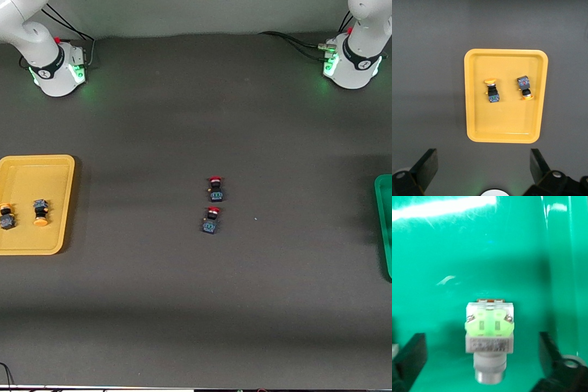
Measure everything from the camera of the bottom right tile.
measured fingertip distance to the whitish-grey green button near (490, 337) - 1.2 cm
